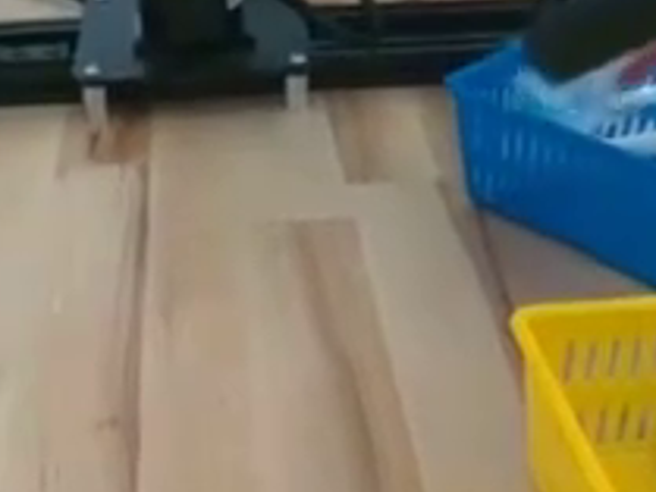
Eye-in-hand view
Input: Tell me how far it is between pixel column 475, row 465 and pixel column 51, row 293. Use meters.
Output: 0.185 m
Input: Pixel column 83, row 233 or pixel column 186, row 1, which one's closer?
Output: pixel column 83, row 233
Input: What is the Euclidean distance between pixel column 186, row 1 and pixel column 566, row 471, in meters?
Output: 0.349 m
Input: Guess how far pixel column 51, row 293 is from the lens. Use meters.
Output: 0.409 m
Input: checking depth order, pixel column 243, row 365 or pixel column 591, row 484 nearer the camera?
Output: pixel column 591, row 484
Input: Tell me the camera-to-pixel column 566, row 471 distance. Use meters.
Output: 0.288 m
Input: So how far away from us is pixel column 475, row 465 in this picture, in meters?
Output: 0.336 m
